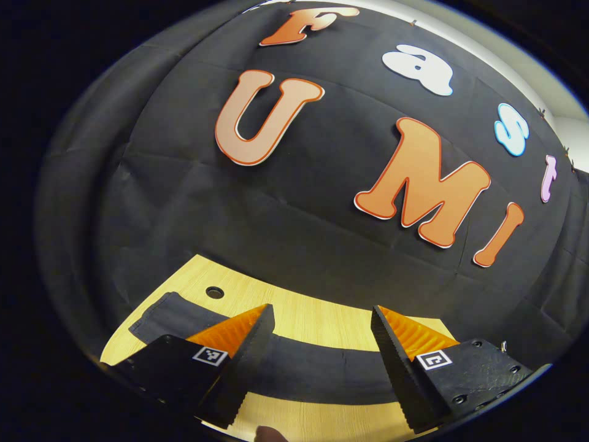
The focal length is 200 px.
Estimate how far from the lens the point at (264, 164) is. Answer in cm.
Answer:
50.3 centimeters
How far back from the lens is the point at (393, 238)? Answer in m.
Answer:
0.506 meters
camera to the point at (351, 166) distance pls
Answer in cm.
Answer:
45.2 centimeters
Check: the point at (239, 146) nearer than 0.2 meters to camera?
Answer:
no
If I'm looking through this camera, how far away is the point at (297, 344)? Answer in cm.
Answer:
43.9 centimeters
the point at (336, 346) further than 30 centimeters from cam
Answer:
yes
